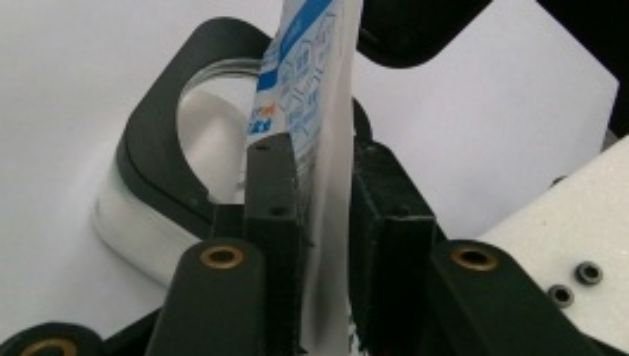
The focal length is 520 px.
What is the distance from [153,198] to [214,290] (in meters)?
0.087

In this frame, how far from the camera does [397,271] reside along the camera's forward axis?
8.0cm

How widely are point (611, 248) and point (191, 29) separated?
0.738 ft

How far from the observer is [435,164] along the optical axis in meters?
0.319

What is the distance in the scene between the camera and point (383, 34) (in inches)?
7.24

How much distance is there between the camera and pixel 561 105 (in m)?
0.409

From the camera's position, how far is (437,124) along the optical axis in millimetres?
334

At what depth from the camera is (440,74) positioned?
353 mm

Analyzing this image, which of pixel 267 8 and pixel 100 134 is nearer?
pixel 100 134

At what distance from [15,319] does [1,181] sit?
5.5 centimetres

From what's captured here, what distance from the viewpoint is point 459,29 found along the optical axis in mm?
176

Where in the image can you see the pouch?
(319, 39)

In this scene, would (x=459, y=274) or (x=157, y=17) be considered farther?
(x=157, y=17)

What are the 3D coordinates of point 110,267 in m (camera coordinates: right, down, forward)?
(-0.084, 0.036, 0.204)

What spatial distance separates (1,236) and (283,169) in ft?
0.491

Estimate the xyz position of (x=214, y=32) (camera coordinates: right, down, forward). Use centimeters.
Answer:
(-3.4, -5.0, 17.2)

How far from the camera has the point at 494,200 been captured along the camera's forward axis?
1.092 feet

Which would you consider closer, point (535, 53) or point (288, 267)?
point (288, 267)
